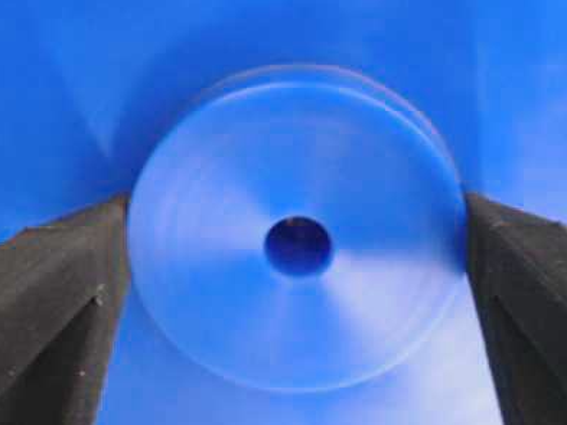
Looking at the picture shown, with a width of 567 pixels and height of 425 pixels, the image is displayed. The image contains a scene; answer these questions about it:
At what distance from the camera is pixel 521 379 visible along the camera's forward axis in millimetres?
134

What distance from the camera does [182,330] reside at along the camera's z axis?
0.565 feet

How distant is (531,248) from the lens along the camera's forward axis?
12.6 centimetres

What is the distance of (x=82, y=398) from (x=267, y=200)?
45 mm

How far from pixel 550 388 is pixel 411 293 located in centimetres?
4.1

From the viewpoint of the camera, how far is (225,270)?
0.17 meters

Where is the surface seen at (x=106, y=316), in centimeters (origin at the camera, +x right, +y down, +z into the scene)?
(-3.0, 1.7, 15.7)

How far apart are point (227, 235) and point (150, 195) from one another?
15 mm

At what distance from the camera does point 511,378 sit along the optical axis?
0.447ft

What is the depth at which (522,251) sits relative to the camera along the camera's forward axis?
0.412 feet

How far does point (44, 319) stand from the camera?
12.8 centimetres

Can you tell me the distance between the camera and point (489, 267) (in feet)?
0.47

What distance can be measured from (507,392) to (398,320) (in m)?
0.04

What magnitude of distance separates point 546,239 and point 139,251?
0.07 meters

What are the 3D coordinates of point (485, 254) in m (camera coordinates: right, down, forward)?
(0.032, 0.007, 0.145)

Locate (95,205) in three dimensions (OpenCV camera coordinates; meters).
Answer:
(-0.032, -0.001, 0.160)

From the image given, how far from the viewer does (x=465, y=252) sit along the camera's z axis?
16.1 centimetres

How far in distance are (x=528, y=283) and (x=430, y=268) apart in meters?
0.04
